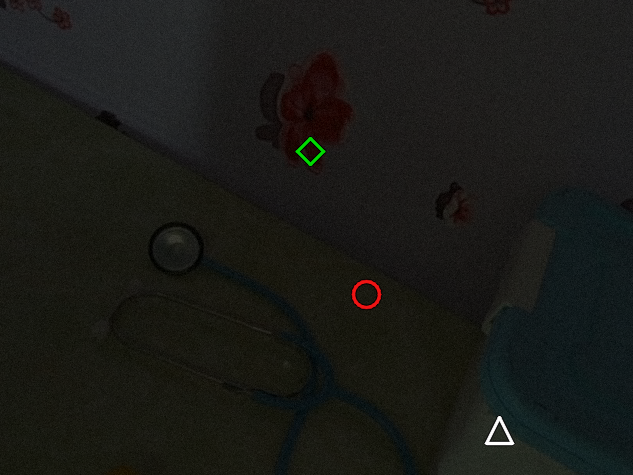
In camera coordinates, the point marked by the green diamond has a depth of 582 millimeters.
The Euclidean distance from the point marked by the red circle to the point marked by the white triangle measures 260 millimeters.
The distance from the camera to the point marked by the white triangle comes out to 325 millimeters.
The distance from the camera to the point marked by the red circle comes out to 574 millimeters.
